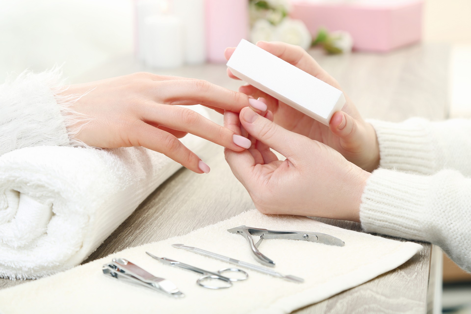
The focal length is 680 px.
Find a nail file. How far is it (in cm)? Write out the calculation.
Position in the image: (285, 82)
Opposite edges: (232, 54), (340, 110)
Apparent size = √((340 - 232)² + (110 - 54)²) = 122 px
Real size ≈ 10.3 cm
Distance from the camera = focal length × real size / apparent size = 680 × 10.3 / 122 = 57.4 cm
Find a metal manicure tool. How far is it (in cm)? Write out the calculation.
Position in the image: (239, 263)
Opposite edges: (172, 244), (304, 281)
Apparent size = √((304 - 172)² + (281 - 244)²) = 137 px
Real size ≈ 9.9 cm
Distance from the camera = focal length × real size / apparent size = 680 × 9.9 / 137 = 49.1 cm
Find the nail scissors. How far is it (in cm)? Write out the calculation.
Position in the image: (206, 272)
Opposite edges: (146, 253), (246, 278)
Apparent size = √((246 - 146)² + (278 - 253)²) = 103 px
Real size ≈ 7.3 cm
Distance from the camera = focal length × real size / apparent size = 680 × 7.3 / 103 = 48.2 cm
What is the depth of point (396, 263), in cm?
49.9
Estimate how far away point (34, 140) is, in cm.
55.0
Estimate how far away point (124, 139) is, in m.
0.561
